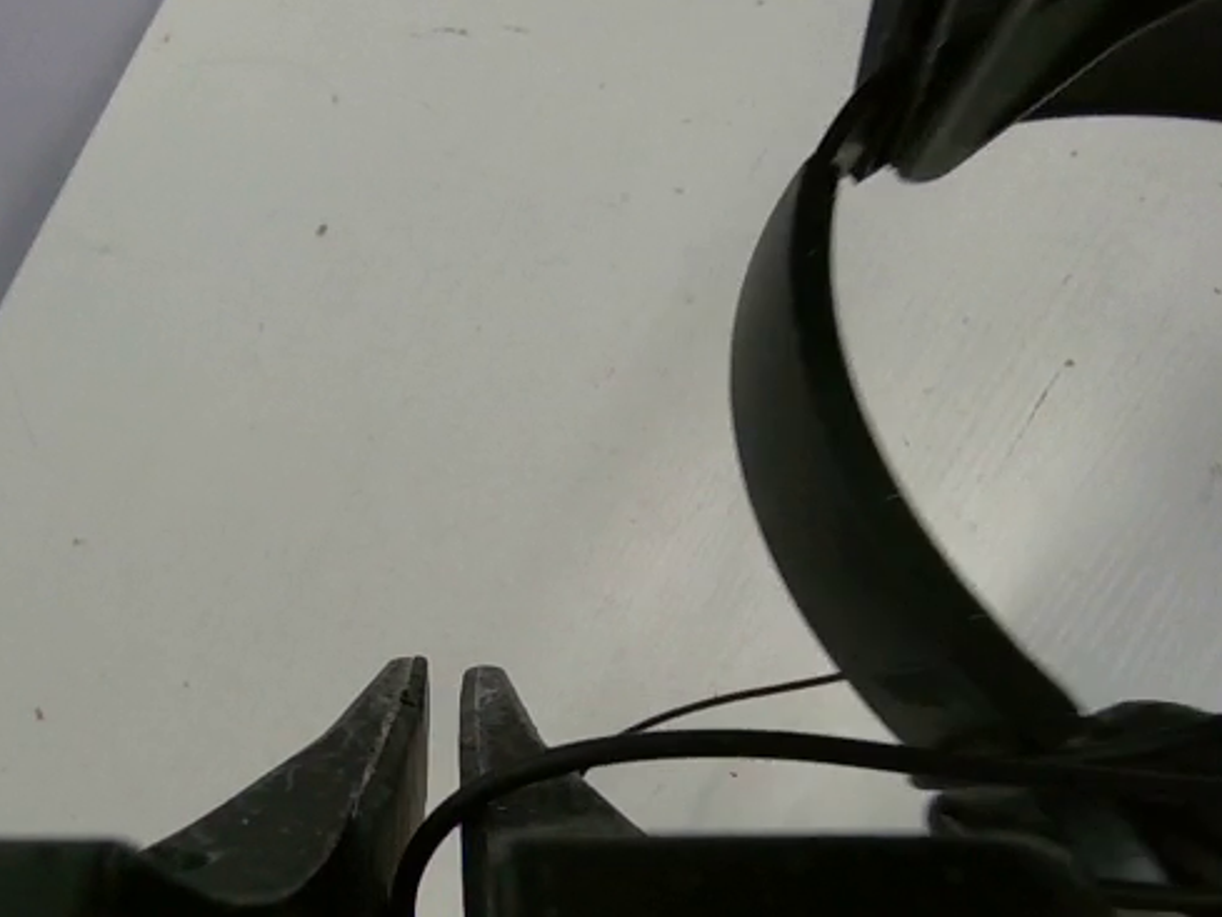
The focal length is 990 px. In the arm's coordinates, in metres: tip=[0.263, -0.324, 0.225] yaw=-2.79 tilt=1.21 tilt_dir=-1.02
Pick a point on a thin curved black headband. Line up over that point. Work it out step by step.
Thin curved black headband: pixel (893, 615)
Going straight down, the gripper lands at: (760, 779)
Gap right in the picture ≈ 0.065 m
Gap up in the picture ≈ 0.003 m
Picture right, in the arm's axes = (cos(yaw), sin(yaw)) = (cos(-2.79), sin(-2.79)) = (-0.939, -0.344)
Picture up, in the arm's axes = (-sin(yaw), cos(yaw)) = (0.344, -0.939)
Move = gap right × picture right + gap up × picture up = 0.065 × (-0.939, -0.344) + 0.003 × (0.344, -0.939) = (-0.060, -0.025) m
New position = tip + move = (0.263, -0.324) + (-0.060, -0.025) = (0.203, -0.349) m
Distance to move = √((-0.060)² + (-0.025)²) = 0.065 m
Lined up before moving (within 0.02 m)? 0.065 ≥ 0.02, so no
